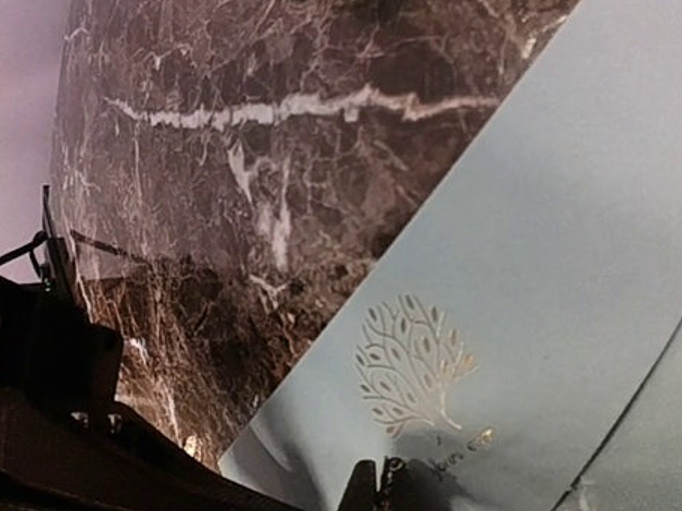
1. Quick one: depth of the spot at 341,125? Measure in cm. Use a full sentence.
The spot at 341,125 is at a depth of 10.7 cm.
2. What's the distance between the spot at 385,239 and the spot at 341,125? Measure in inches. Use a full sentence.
The Euclidean distance from the spot at 385,239 to the spot at 341,125 measures 1.1 in.
